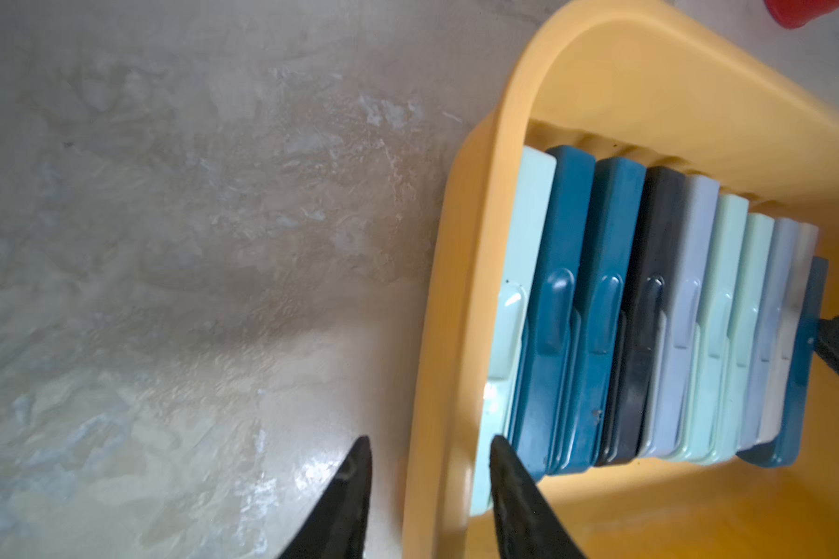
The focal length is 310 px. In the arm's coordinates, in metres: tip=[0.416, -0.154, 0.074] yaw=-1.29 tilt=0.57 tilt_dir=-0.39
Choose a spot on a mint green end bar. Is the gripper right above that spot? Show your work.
Mint green end bar: pixel (528, 242)
Where the gripper would land: (438, 450)
Gap right in the picture ≈ 0.041 m
Gap up in the picture ≈ 0.060 m
Picture right, in the arm's axes = (cos(yaw), sin(yaw)) = (cos(-1.29), sin(-1.29)) = (0.277, -0.961)
Picture up, in the arm's axes = (-sin(yaw), cos(yaw)) = (0.961, 0.277)
Move = gap right · picture right + gap up · picture up = 0.041 · (0.277, -0.961) + 0.060 · (0.961, 0.277) = (0.069, -0.023) m
New position = tip + move = (0.416, -0.154) + (0.069, -0.023) = (0.485, -0.177) m
Length of the move = √(0.069² + (-0.023)²) = 0.073 m
Lined up (within 0.02 m)? 0.073 ≥ 0.02, so no
